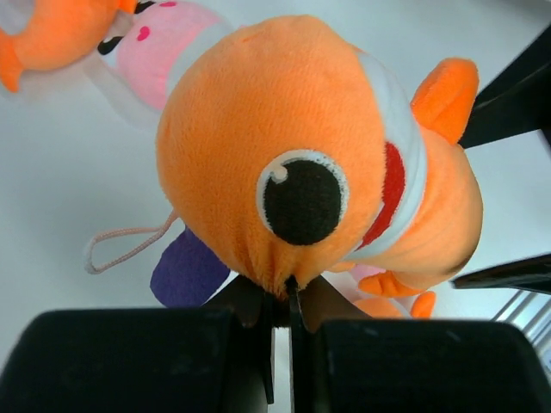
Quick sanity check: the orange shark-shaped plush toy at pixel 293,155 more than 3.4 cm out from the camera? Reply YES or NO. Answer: YES
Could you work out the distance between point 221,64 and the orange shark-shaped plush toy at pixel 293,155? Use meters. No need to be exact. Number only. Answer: 0.03
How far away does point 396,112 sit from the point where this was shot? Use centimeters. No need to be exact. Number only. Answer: 9
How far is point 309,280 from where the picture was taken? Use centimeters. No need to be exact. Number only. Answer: 9
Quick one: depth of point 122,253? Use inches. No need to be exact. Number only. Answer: 14
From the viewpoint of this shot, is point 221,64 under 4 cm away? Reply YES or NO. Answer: NO
